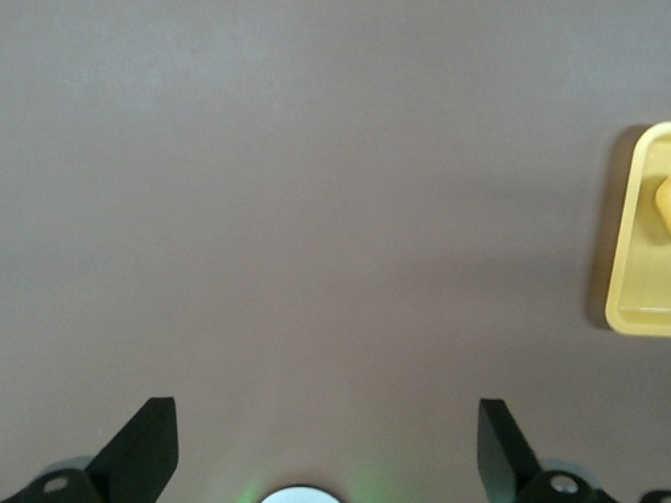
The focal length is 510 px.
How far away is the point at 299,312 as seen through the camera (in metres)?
0.661

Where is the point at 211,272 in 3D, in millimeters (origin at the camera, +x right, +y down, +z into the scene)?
(-155, 26, 655)

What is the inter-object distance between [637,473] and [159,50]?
824 mm

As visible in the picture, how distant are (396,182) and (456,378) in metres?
0.271

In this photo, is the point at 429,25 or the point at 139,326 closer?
the point at 429,25

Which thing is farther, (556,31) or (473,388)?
(473,388)

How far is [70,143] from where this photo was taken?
62.4cm

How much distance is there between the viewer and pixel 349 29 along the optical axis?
22.46 inches

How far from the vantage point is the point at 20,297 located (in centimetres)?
68.1

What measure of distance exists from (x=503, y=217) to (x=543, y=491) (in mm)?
545

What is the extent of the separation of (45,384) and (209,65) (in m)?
0.481

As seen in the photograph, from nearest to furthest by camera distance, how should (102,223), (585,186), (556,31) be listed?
(556,31) < (585,186) < (102,223)

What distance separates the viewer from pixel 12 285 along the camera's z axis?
0.678 meters

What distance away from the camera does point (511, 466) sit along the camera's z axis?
11.4cm

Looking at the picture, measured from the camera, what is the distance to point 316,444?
0.709 metres

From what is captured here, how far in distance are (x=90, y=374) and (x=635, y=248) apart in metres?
0.726

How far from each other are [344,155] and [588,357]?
1.345ft

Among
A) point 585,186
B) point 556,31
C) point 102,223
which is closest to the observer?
point 556,31

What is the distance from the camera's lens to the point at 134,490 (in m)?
0.128

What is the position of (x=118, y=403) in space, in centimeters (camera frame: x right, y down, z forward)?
(-29.5, 20.6, 71.2)

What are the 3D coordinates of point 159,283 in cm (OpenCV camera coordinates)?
(-22.4, 4.0, 66.3)

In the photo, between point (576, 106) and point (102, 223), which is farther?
point (102, 223)

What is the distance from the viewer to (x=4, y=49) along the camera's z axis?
1.971 ft
